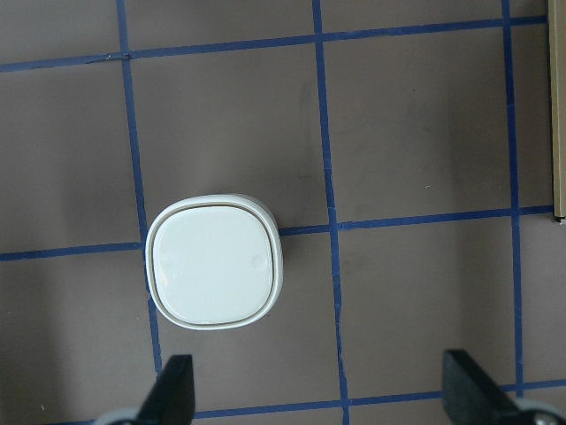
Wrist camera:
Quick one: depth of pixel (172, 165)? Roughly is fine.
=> 0.52 metres
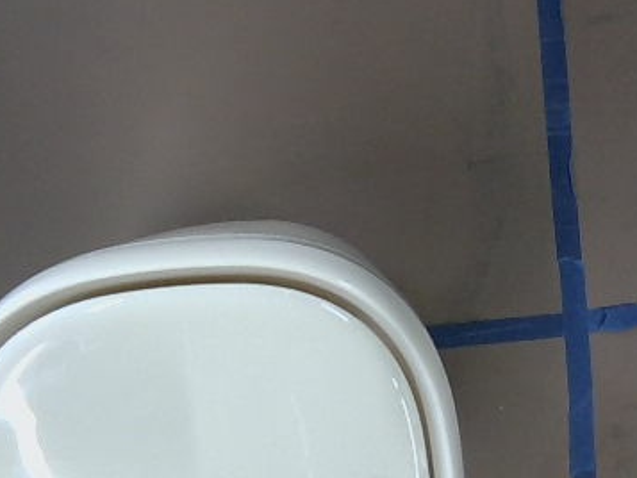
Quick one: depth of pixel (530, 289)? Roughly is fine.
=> 0.33 metres
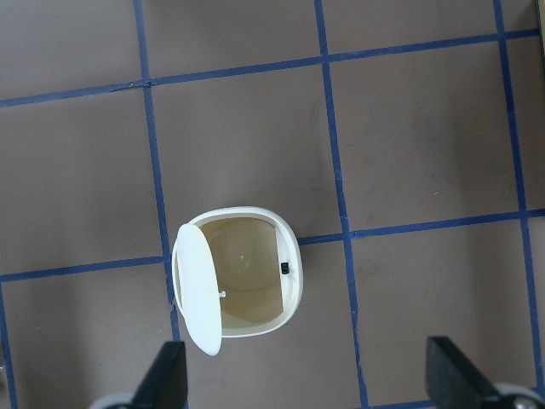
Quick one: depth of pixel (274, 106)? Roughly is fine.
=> 0.53 metres
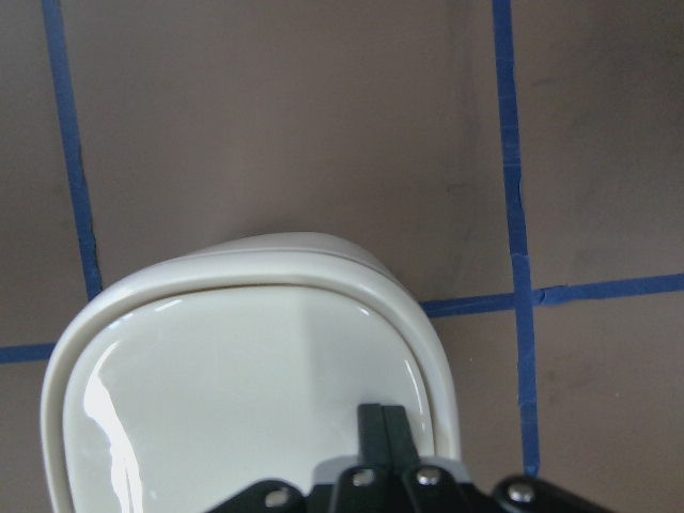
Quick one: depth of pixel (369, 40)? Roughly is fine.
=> 0.27 metres
